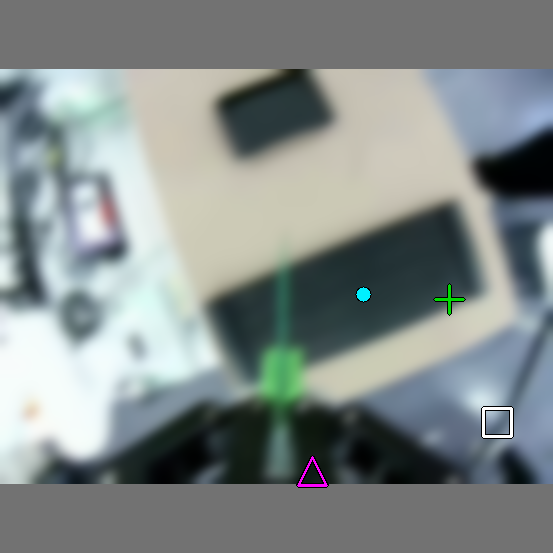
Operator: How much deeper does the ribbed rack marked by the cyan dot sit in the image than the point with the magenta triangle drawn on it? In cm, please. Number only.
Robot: 44.4
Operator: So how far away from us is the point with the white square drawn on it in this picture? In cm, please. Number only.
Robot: 136.8
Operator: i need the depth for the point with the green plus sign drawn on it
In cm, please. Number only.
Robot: 49.4
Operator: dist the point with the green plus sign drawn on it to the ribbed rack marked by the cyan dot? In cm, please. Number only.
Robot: 16.3
